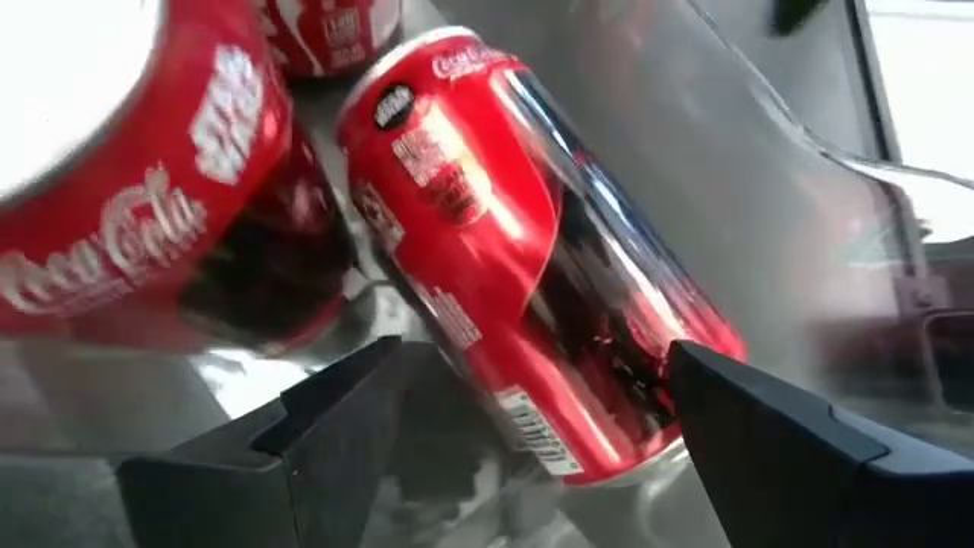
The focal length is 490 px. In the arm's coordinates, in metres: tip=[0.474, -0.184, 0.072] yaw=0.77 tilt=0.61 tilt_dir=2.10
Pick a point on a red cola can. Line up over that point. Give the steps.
Red cola can: at (559, 294)
Where the gripper would land: (533, 366)
Gap right in the picture ≈ 0.005 m
Gap up in the picture ≈ 0.016 m
Picture right, in the arm's axes = (cos(yaw), sin(yaw)) = (cos(0.77), sin(0.77)) = (0.718, 0.696)
Picture up, in the arm's axes = (-sin(yaw), cos(yaw)) = (-0.696, 0.718)
Move = gap right × picture right + gap up × picture up = 0.005 × (0.718, 0.696) + 0.016 × (-0.696, 0.718) = (-0.008, 0.015) m
Target = tip + move = (0.474, -0.184) + (-0.008, 0.015) = (0.466, -0.169) m
Distance to move = √((-0.008)² + 0.015²) = 0.017 m
Lined up already (within 0.02 m)? 0.017 < 0.02, so yes
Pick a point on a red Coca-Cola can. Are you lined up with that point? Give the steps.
Red Coca-Cola can: at (329, 35)
Where the gripper would land: (533, 366)
Gap right in the picture ≈ -0.057 m
Gap up in the picture ≈ 0.102 m
Picture right, in the arm's axes = (cos(yaw), sin(yaw)) = (cos(0.77), sin(0.77)) = (0.718, 0.696)
Picture up, in the arm's axes = (-sin(yaw), cos(yaw)) = (-0.696, 0.718)
Move = gap right × picture right + gap up × picture up = -0.057 × (0.718, 0.696) + 0.102 × (-0.696, 0.718) = (-0.112, 0.034) m
Target = tip + move = (0.474, -0.184) + (-0.112, 0.034) = (0.362, -0.150) m
Distance to move = √((-0.112)² + 0.034²) = 0.117 m
Lined up (within 0.02 m)? 0.117 ≥ 0.02, so no
